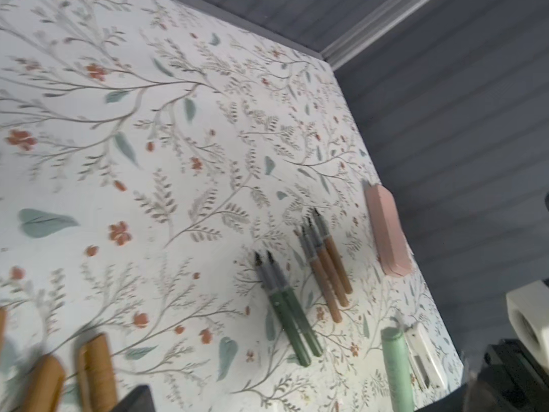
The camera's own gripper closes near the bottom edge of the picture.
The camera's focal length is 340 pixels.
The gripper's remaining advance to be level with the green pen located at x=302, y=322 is 209 mm.
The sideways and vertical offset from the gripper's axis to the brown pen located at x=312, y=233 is 8 mm to the right and 142 mm down.
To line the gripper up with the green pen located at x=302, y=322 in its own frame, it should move 4 mm to the left and 177 mm down.
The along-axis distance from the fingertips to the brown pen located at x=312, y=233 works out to 320 mm.
